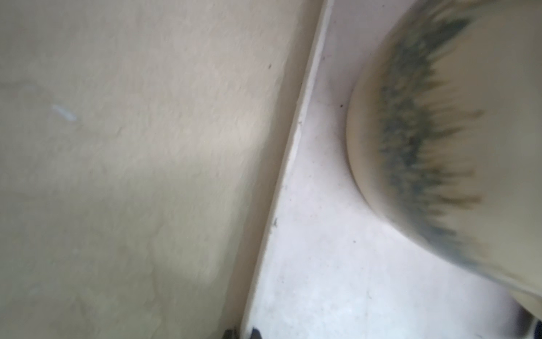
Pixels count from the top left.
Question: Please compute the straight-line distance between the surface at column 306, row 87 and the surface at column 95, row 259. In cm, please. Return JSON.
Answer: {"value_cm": 10.2}

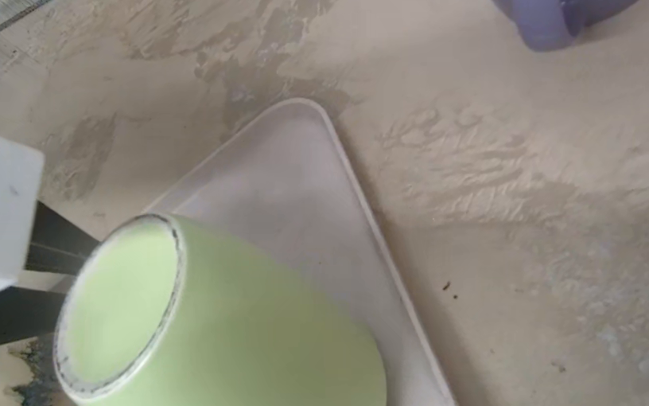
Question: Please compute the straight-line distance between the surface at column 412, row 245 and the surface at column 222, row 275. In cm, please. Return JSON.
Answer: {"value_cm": 11.2}

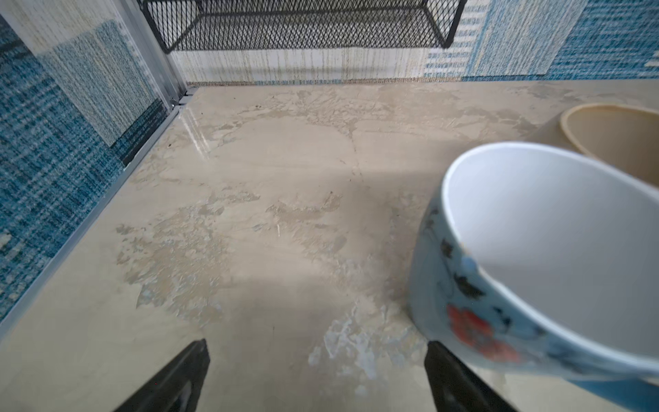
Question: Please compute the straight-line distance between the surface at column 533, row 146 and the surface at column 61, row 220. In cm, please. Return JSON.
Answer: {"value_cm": 42.9}

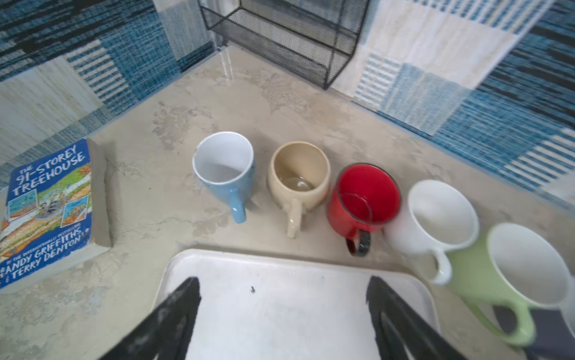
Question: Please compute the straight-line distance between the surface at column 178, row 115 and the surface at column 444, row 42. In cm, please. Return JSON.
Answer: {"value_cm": 52.9}

